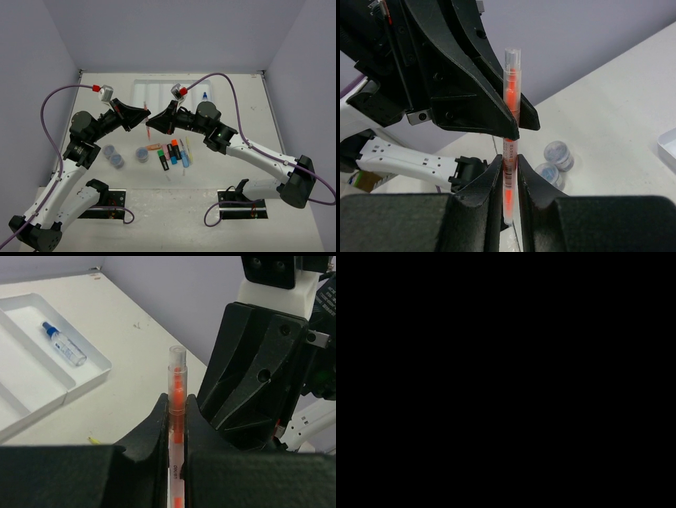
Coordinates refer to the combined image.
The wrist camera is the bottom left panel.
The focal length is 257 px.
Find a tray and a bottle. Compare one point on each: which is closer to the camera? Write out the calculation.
Tray: at (16, 398), depth ≈ 43.9 cm
Bottle: at (63, 343), depth ≈ 57.0 cm
Compare the depths: 43.9 < 57.0
Closer to the camera: tray
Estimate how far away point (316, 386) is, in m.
0.283
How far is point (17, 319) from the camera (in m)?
0.569
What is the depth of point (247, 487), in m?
0.033
